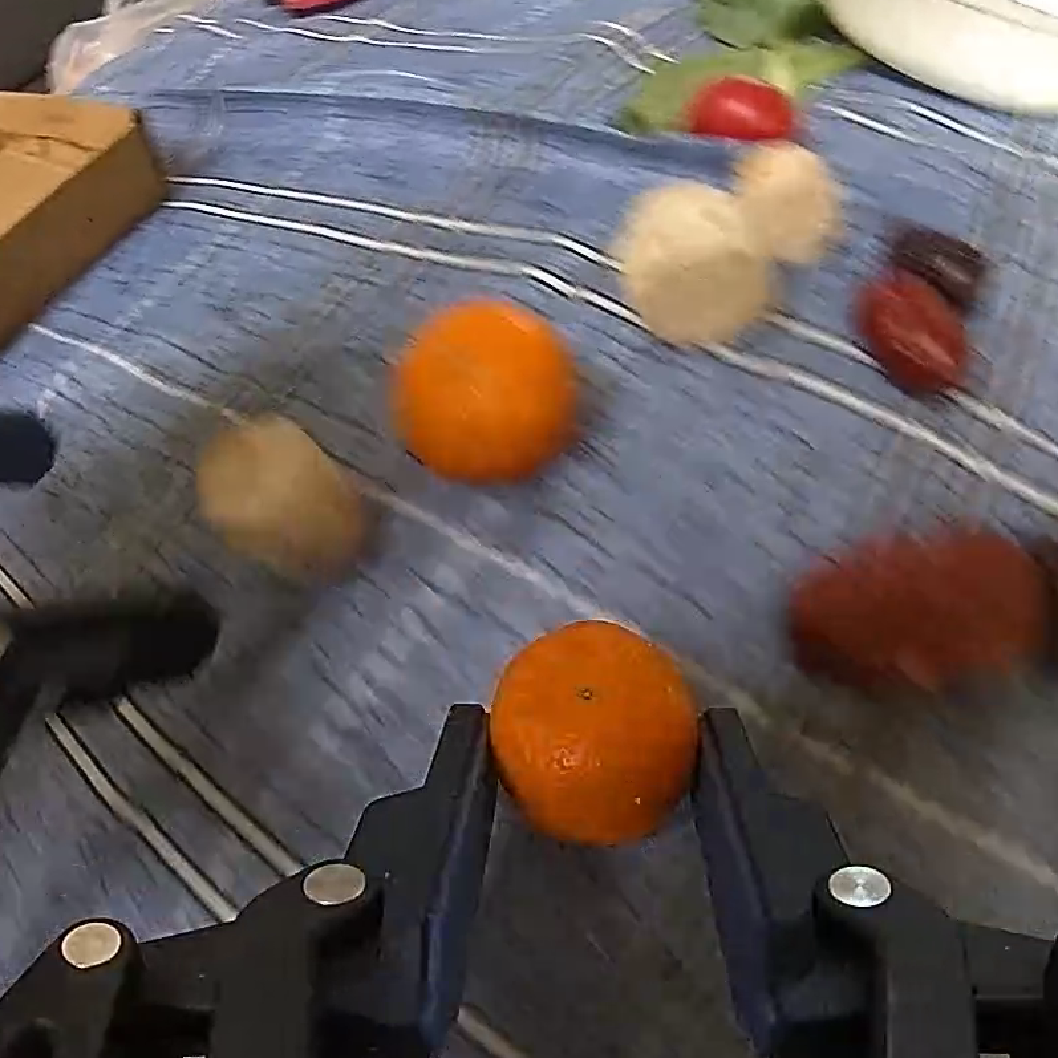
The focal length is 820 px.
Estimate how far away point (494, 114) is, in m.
0.234
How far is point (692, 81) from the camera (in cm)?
25.4
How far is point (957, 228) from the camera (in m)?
0.189
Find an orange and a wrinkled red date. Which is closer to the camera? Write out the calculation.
Orange: at (594, 724), depth ≈ 10.5 cm
Wrinkled red date: at (911, 328), depth ≈ 16.0 cm
Compare the depths: 10.5 < 16.0
Closer to the camera: orange
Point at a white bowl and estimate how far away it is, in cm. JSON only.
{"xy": [1050, 47], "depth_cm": 19.3}
